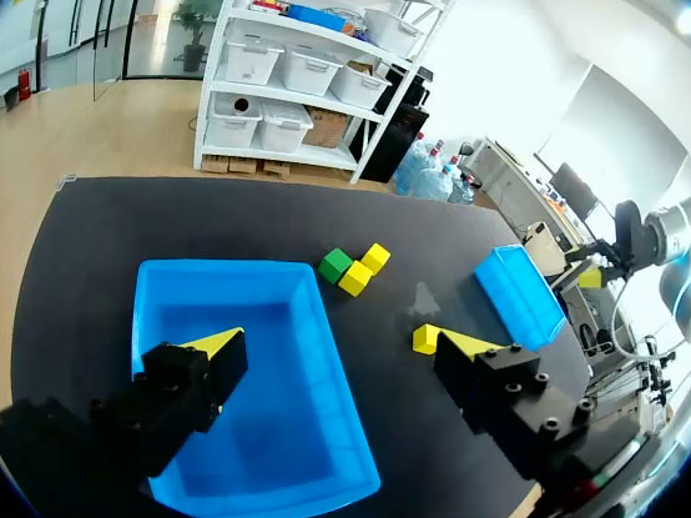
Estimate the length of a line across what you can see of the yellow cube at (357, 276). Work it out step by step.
Physical size: about 3.9 cm
Endpoints: (347, 290), (365, 266)
Apparent size = sqrt((365 - 347)^2 + (290 - 266)^2) = 30 px
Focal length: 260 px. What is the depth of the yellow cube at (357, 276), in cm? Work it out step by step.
Distance from the camera = focal length * physical size / apparent size = 260 * 3.9 / 30 = 33.8 cm
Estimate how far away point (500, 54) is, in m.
1.823
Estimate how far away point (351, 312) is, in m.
0.329
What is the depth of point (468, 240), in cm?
58.8
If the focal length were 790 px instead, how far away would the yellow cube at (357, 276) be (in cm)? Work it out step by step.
Distance from the camera = focal length * physical size / apparent size = 790 * 3.9 / 30 = 102.7 cm
